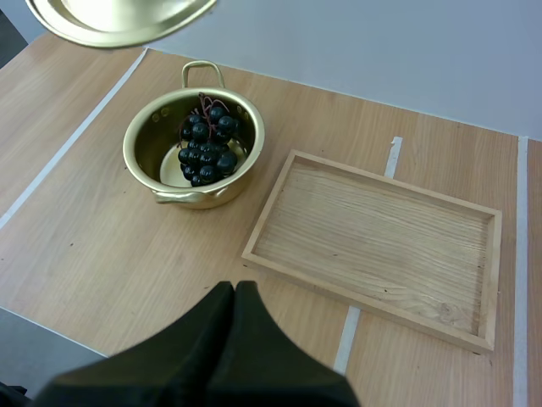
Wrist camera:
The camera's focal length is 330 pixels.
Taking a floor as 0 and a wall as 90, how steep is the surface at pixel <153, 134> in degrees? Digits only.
80
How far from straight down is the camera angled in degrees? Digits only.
30
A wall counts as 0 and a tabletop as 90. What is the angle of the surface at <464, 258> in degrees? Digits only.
89
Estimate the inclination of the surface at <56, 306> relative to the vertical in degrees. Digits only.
90
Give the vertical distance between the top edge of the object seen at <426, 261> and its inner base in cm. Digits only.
1.6
